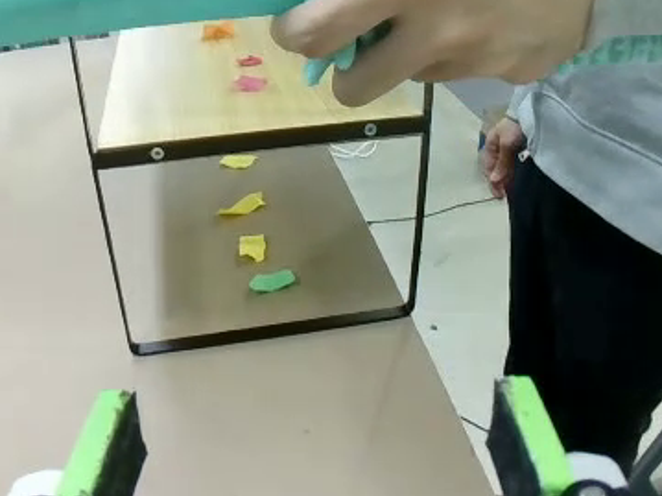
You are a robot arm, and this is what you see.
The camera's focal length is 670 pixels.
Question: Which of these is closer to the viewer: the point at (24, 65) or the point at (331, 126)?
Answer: point at (331, 126)

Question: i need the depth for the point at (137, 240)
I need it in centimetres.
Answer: 57.6

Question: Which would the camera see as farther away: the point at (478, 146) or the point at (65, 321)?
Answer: point at (478, 146)

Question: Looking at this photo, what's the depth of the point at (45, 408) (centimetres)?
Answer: 41.3

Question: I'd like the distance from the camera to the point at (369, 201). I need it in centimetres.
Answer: 224.7

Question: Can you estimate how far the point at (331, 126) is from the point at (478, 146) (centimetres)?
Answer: 231.6

